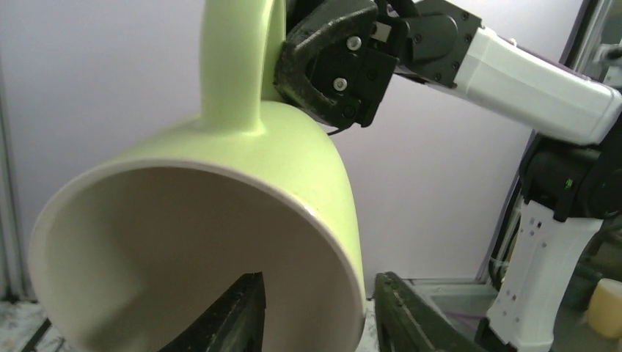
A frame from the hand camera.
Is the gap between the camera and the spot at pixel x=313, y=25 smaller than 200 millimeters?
Yep
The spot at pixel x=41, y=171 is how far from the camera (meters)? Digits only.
0.520
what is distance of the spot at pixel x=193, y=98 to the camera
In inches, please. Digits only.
21.2
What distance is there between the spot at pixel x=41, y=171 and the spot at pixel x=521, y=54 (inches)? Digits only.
27.0
